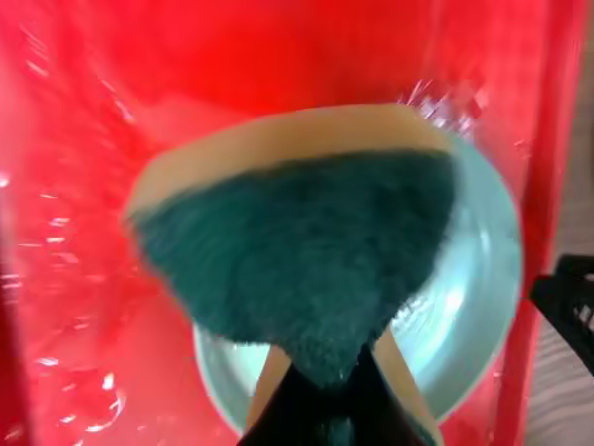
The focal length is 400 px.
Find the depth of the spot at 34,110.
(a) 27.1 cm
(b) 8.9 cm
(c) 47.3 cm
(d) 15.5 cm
d
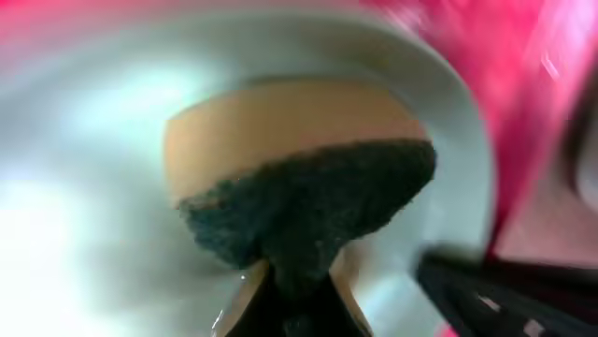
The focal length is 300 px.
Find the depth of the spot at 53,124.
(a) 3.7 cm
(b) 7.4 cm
b
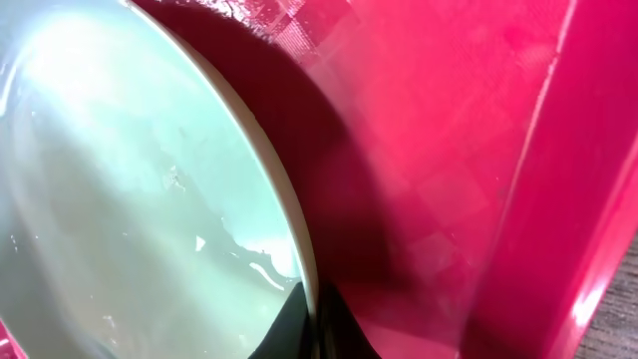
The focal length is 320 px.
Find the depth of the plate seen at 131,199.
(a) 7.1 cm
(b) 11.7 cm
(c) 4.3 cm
b
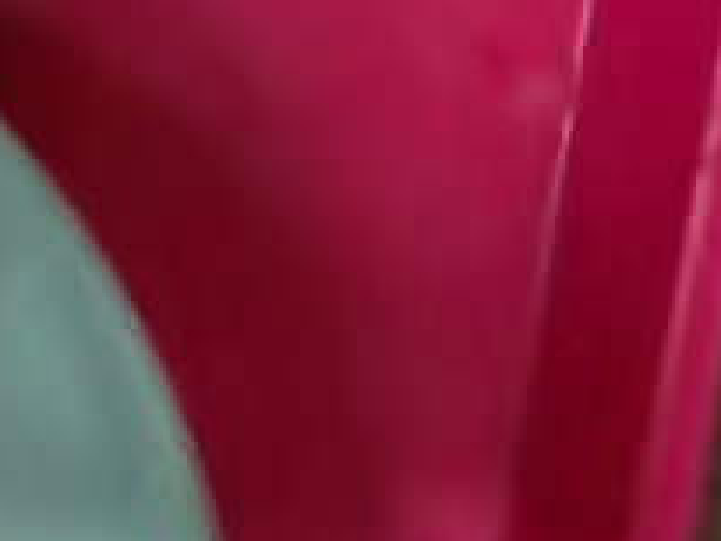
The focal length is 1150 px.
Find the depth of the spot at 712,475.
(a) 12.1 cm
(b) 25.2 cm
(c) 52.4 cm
a
